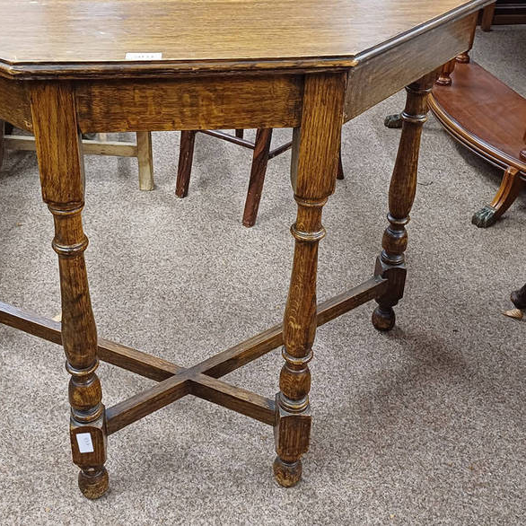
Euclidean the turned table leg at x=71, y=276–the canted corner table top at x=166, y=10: 0.46 meters.
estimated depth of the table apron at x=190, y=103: 1.72 meters.
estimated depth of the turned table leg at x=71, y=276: 1.89 meters.
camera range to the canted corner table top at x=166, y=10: 1.88 meters.
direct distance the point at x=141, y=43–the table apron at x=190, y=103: 0.12 meters.
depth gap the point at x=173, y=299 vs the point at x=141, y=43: 0.92 meters.
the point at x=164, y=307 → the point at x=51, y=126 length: 0.98 meters.
